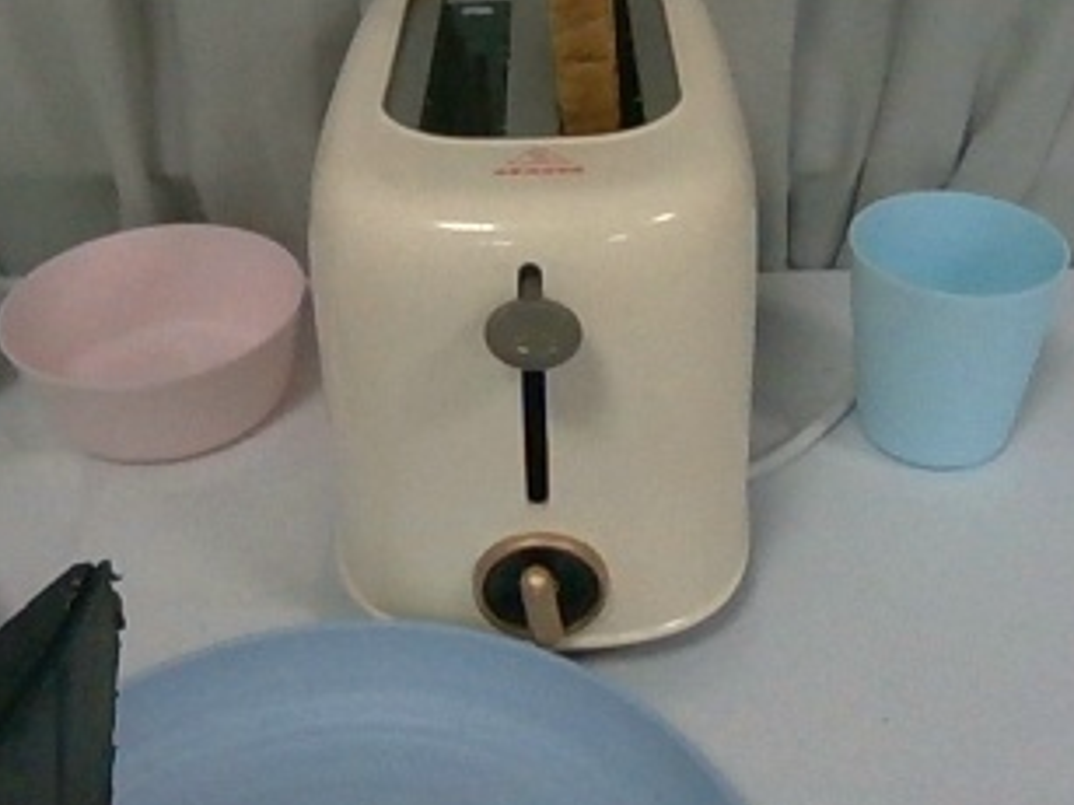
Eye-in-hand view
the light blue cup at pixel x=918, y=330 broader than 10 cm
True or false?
False.

